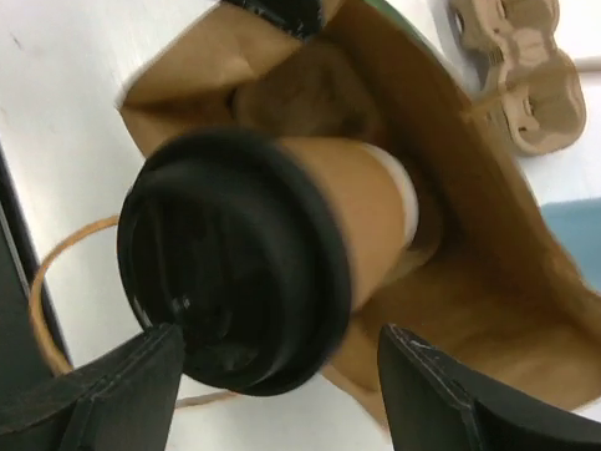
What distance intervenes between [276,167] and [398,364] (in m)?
0.06

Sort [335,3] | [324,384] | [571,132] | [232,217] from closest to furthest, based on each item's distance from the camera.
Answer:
1. [232,217]
2. [335,3]
3. [324,384]
4. [571,132]

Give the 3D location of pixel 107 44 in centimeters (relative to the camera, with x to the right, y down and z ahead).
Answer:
(-16.7, -15.6, 42.0)

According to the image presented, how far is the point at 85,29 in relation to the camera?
0.41m

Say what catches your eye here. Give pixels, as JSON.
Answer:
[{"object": "lidded brown cup", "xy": [363, 201]}]

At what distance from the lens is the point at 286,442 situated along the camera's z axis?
1.479ft

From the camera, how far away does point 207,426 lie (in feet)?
1.40

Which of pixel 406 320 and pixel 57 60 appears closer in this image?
pixel 406 320

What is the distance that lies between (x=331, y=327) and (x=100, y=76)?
0.36 m

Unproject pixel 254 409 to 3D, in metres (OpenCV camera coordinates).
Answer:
(-0.042, 0.169, 0.443)

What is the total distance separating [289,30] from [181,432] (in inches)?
13.97

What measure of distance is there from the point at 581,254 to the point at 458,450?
0.49 metres

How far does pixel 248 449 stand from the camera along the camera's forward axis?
1.438 feet

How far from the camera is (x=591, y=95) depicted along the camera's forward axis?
0.61 m

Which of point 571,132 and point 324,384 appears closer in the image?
point 324,384

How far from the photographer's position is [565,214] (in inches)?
20.66

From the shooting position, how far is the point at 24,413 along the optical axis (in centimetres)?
7.0

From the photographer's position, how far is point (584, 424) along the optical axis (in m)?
0.07
